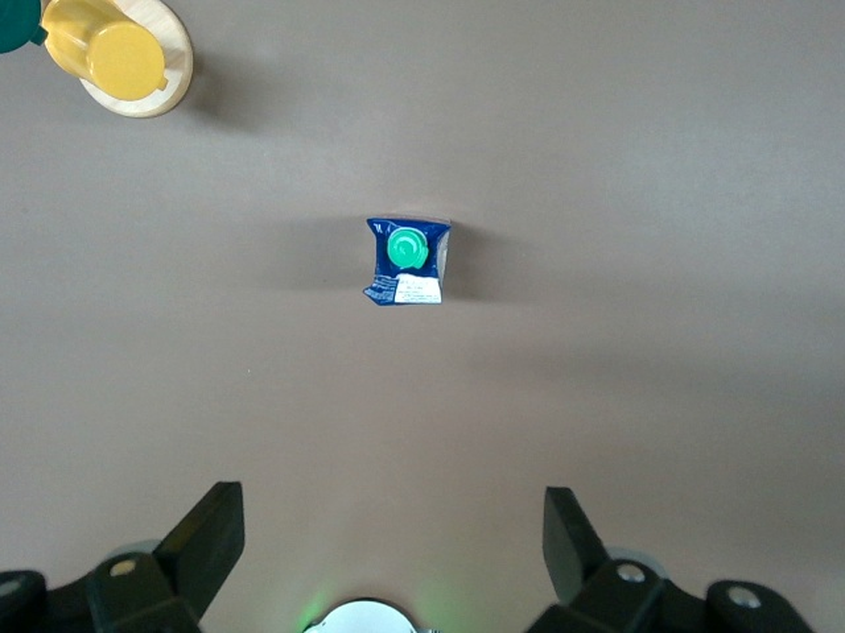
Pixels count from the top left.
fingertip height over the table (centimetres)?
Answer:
47.3 centimeters.
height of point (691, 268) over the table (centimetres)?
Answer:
0.0 centimeters.
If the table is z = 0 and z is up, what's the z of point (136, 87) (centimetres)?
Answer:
13.3 centimeters.
